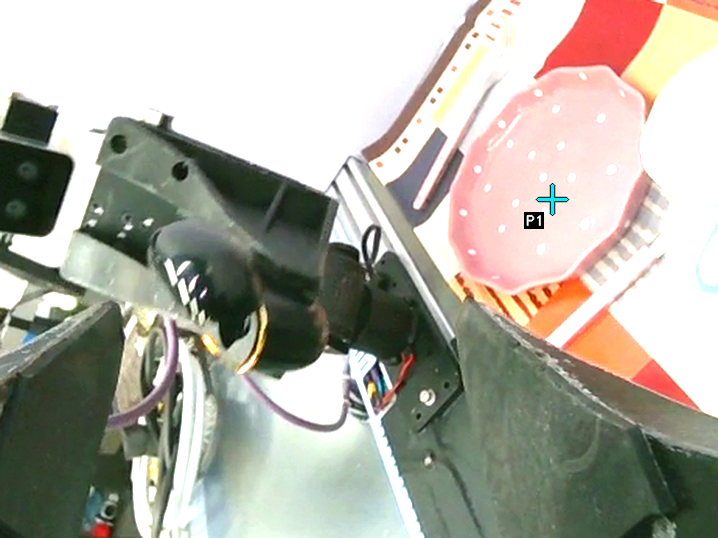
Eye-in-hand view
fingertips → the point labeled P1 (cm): 39.6
